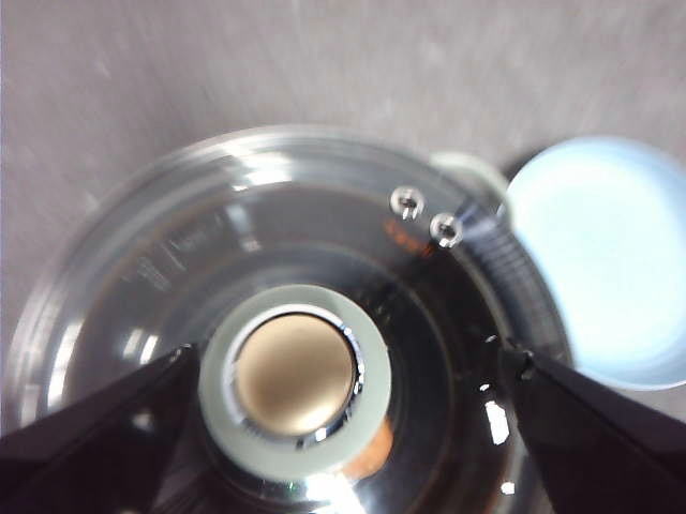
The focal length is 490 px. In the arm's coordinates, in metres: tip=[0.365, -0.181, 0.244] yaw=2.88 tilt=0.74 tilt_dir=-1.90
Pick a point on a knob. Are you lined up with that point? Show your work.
Knob: pixel (295, 375)
Going straight down, the gripper lands at: (345, 373)
Offset right in the image ≈ -0.016 m
Offset up in the image ≈ 0.000 m
Image right, in the arm's axes = (cos(yaw), sin(yaw)) = (cos(2.88), sin(2.88)) = (-0.966, 0.259)
Image up, in the arm's axes = (-sin(yaw), cos(yaw)) = (-0.259, -0.966)
Move = offset right × image right + offset up × image up = -0.016 × (-0.966, 0.259) + 0.000 × (-0.259, -0.966) = (0.015, -0.004) m
New position = tip + move = (0.365, -0.181) + (0.015, -0.004) = (0.380, -0.185) m
Length of the move = √(0.015² + (-0.004)²) = 0.016 m
Lined up (within 0.02 m)? 0.016 < 0.02, so yes
